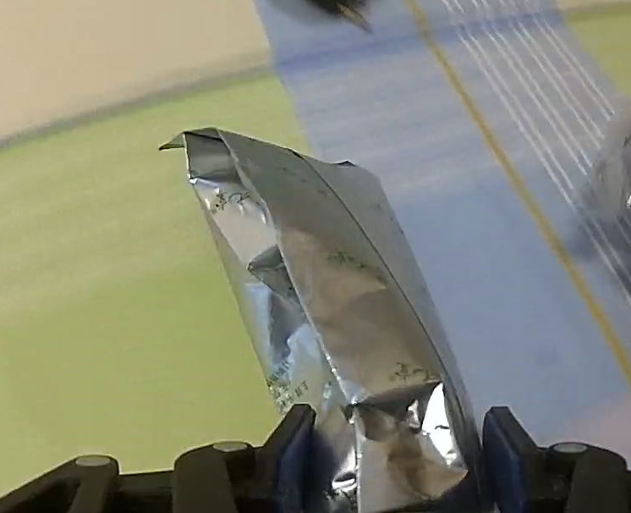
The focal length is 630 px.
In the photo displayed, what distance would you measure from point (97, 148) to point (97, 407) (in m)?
0.101

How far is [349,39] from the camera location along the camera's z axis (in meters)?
0.263

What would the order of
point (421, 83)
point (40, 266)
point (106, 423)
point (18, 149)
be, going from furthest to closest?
point (421, 83) > point (18, 149) > point (40, 266) > point (106, 423)

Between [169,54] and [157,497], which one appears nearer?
[157,497]

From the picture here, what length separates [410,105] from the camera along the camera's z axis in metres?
0.247

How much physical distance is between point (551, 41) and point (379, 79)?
89 millimetres

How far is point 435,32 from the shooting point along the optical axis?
0.268 m

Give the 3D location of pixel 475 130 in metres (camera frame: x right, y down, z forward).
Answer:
(0.063, -0.050, 0.242)

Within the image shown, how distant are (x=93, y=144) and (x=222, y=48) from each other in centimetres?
6.8

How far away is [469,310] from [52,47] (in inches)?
8.29

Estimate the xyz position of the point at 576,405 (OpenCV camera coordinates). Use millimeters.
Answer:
(84, 49, 189)

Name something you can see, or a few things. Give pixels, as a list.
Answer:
- silver foil pouch [331, 322]

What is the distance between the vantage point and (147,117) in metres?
0.240

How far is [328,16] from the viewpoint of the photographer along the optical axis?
0.882 ft

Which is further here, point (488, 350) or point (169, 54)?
point (169, 54)

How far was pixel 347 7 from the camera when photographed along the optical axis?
271mm

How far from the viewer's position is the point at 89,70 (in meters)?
0.251

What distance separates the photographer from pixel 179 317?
202 millimetres
